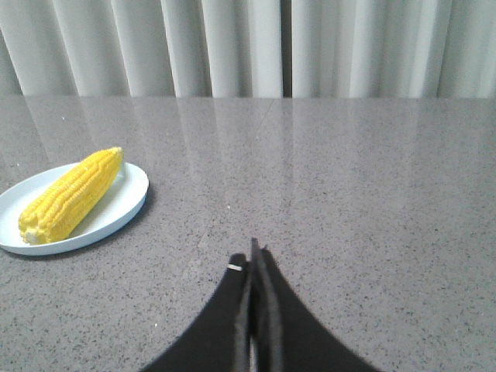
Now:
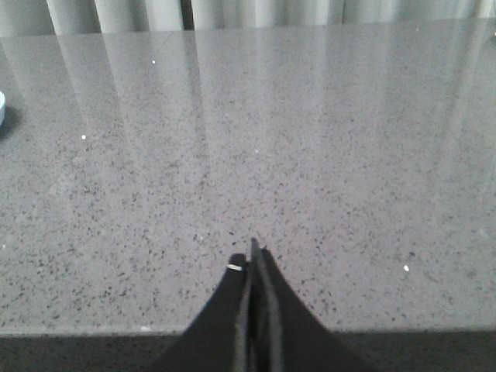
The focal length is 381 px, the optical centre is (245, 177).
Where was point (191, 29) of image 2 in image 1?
[290, 96]
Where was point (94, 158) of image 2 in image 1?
[214, 245]
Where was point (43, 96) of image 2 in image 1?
[171, 171]
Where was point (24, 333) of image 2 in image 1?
out of view
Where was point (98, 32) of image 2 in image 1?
[210, 96]
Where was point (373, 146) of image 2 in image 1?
[454, 264]
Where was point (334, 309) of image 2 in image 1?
out of view
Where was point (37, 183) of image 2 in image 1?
[174, 266]
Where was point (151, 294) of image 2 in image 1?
out of view
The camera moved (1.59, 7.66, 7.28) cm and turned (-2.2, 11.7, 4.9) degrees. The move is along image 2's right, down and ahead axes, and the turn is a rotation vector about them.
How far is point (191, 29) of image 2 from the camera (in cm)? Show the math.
In image 1: (290, 96)
Lens distortion: small
With the camera's turn undone = (290, 96) rotated by (2.2, -11.7, -4.9) degrees = (204, 80)
Shift in y = 80 - 29 = 51 px
Pixels from centre = 80 - 177 = -97 px
Depth = (focal length × move down - pixels from centre × move ahead) / shift = (381 × 7.66 - (-97) × 7.28) / 51 = (2918.46 - (-706.16)) / 51 = 3624.62 / 51 = 71.1 cm
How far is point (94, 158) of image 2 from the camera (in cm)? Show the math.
In image 1: (214, 245)
Lens distortion: small
With the camera's turn undone = (214, 245) rotated by (2.2, -11.7, -4.9) degrees = (139, 238)
Shift in y = 238 - 158 = 80 px
Pixels from centre = 238 - 177 = 61 px
Depth = (focal length × move down - pixels from centre × move ahead) / shift = (381 × 7.66 - 61 × 7.28) / 80 = (2918.46 - 444.08) / 80 = 2474.38 / 80 = 30.9 cm
